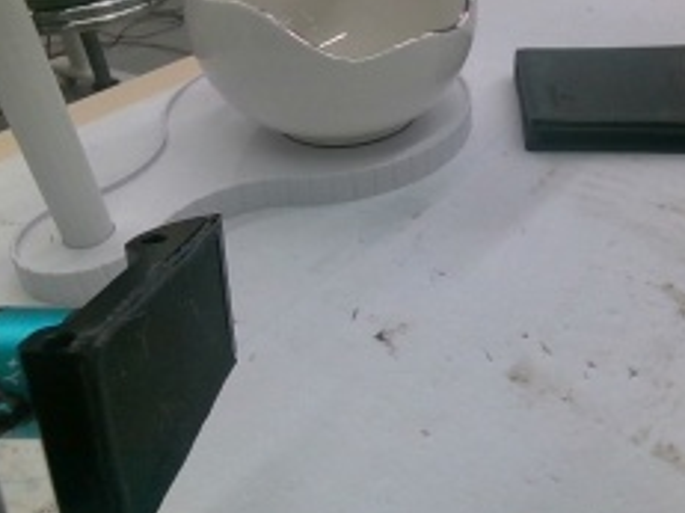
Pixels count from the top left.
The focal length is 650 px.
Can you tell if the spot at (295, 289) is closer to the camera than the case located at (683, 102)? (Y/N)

Y

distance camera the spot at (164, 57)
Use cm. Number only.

214.4

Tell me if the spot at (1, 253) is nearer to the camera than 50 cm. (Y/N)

Y

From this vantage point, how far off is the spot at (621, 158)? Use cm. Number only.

31.4

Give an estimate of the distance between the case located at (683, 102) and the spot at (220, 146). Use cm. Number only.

23.9

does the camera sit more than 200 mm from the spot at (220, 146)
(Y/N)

Y

